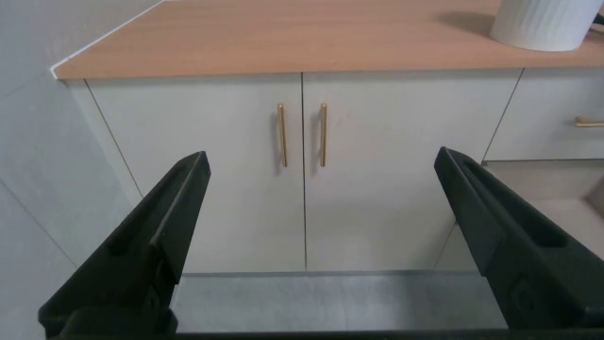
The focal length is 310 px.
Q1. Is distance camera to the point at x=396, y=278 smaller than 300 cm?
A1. yes

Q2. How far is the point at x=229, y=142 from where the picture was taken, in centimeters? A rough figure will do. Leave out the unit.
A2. 65

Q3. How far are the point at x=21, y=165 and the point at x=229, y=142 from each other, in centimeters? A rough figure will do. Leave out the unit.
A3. 35

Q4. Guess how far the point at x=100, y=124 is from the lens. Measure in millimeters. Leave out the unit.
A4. 622

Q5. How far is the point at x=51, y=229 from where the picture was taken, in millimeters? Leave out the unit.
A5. 545

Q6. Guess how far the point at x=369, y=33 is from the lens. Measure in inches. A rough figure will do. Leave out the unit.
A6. 26

